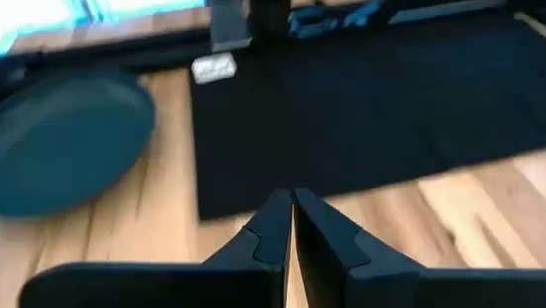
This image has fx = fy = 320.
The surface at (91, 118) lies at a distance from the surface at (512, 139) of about 18 inches.
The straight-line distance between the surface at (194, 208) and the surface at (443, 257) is 8 inches.
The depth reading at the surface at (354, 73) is 17 inches.
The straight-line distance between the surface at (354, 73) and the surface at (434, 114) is 4 inches.
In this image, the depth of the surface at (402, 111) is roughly 15 inches.
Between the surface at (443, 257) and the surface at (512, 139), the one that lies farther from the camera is the surface at (512, 139).
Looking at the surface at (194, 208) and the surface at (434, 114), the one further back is the surface at (434, 114).
